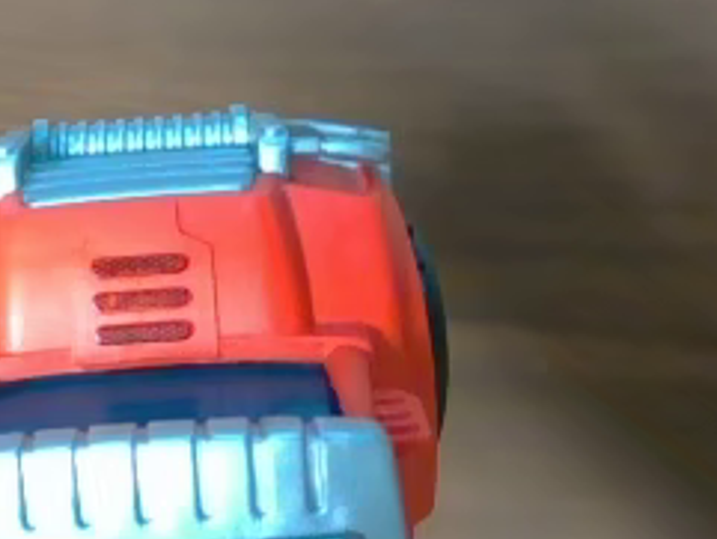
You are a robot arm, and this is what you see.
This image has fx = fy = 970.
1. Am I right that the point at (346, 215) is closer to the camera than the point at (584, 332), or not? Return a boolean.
True
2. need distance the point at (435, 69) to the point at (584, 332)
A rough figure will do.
Approximately 12 cm
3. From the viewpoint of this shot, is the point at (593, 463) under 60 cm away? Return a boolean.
True
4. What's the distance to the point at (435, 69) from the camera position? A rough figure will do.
Approximately 39 cm
